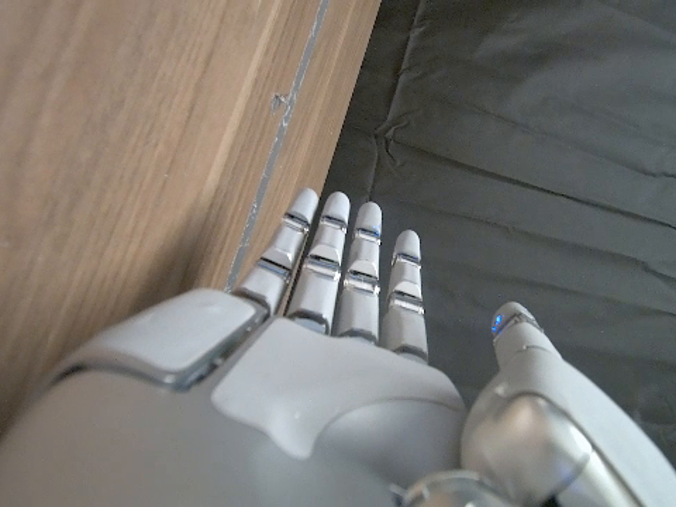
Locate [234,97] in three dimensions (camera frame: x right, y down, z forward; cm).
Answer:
(-6.1, -8.8, 20.7)

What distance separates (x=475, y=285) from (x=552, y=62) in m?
0.457

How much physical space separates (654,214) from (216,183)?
2.577 ft

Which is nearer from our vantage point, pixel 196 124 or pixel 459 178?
pixel 196 124

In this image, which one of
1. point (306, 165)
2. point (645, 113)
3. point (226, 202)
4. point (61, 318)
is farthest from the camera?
point (645, 113)

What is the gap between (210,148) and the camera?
0.197m

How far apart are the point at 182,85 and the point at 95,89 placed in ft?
0.150

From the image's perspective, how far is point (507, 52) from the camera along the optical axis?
60.4 cm

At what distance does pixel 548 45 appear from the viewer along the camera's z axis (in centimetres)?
59.8

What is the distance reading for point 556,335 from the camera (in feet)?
1.756

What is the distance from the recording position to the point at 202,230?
0.703 ft

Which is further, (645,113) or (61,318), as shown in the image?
(645,113)

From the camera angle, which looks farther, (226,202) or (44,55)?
(226,202)

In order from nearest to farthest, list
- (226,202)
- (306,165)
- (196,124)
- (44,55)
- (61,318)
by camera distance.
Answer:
(44,55)
(61,318)
(196,124)
(226,202)
(306,165)

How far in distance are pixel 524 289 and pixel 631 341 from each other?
0.764ft

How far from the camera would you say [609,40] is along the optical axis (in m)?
0.587

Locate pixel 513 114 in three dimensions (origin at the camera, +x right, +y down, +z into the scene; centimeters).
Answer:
(35.3, -25.8, 59.0)

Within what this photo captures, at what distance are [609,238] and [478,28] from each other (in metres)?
0.472

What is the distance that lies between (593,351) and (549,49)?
1.863 feet

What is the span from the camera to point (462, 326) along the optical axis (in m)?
0.552

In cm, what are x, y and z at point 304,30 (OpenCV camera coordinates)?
(-2.6, -17.9, 28.6)

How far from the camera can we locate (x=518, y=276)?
554 millimetres

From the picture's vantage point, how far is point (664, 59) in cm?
57.3
